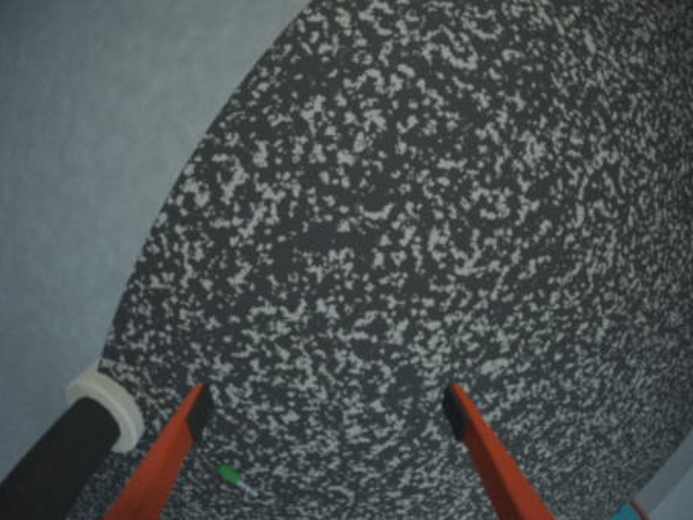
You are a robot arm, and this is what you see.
Where along the depth axis is the surface at [117, 141], counting from the camera? In cm, please.

76.6 centimeters

Taking 30 centimeters as the threshold, is the surface at [201, 161] beyond it from the camera? Reply YES or NO.

NO

Estimate how far the surface at [117, 141] lies from the surface at [206, 267] in the physical scene. In cm, please.

89.2 centimeters

Checking: how far is the plug at pixel [235, 477] from the surface at [187, 51]? In cm, please.

100.9 centimeters

Now find how far the surface at [201, 161] is from the surface at [233, 166]. In cm, please.

2.4 centimeters

Looking at this photo, what's the depth of the plug at pixel [235, 477]? In cm, please.

24.5 centimeters

Guess how far the surface at [206, 267] is from the lens. In cm, please.

21.3 centimeters

